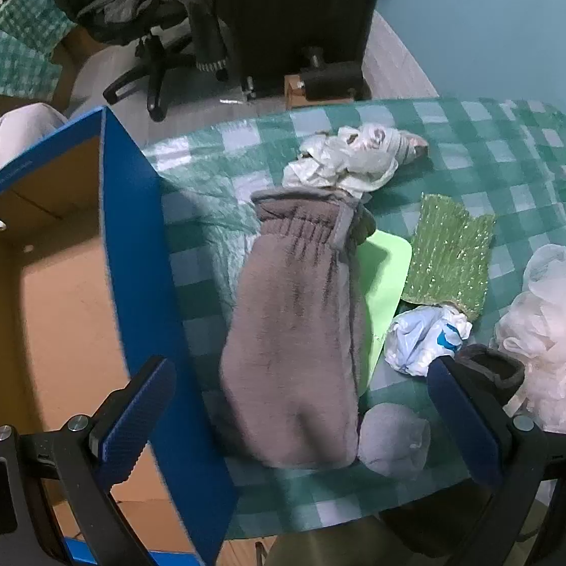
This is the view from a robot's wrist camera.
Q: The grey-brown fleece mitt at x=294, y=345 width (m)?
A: Edge to edge, the grey-brown fleece mitt at x=294, y=345 spans 0.09 meters.
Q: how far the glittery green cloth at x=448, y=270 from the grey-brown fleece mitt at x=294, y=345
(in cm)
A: The distance of the glittery green cloth at x=448, y=270 from the grey-brown fleece mitt at x=294, y=345 is about 13 centimeters.
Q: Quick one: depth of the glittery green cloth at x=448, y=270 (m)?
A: The estimated depth of the glittery green cloth at x=448, y=270 from the camera is 0.22 meters.
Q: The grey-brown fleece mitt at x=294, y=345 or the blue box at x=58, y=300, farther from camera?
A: For the grey-brown fleece mitt at x=294, y=345 versus the blue box at x=58, y=300, the deeper object is the blue box.
